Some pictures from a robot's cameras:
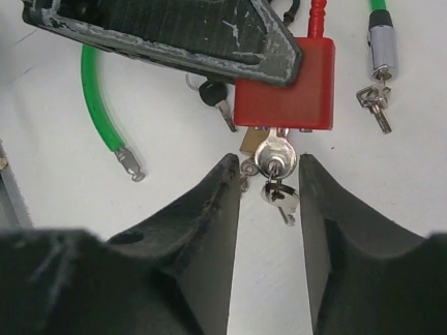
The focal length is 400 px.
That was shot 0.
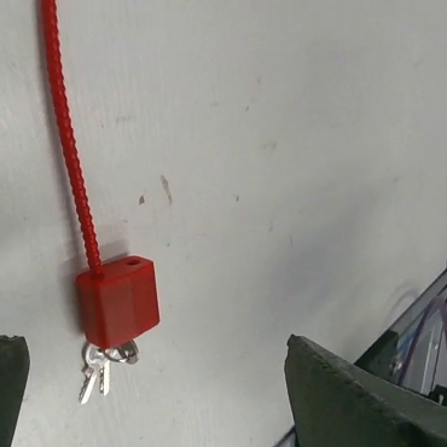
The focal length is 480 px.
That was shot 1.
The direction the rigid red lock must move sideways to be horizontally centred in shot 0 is left.
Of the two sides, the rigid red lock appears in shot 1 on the left.
